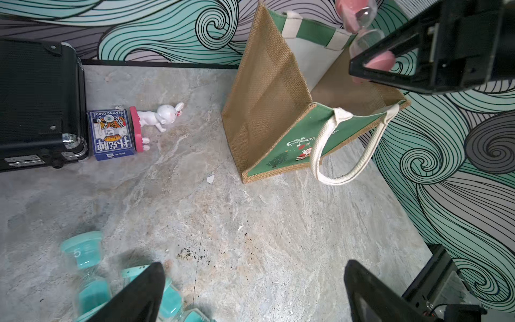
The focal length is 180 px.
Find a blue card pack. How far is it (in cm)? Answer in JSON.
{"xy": [113, 143], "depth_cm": 32.2}
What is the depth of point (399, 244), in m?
0.503
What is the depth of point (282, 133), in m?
0.280
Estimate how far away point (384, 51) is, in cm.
18.9
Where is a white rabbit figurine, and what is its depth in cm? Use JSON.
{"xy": [167, 113], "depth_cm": 36.6}
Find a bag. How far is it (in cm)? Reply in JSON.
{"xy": [283, 125], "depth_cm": 27.3}
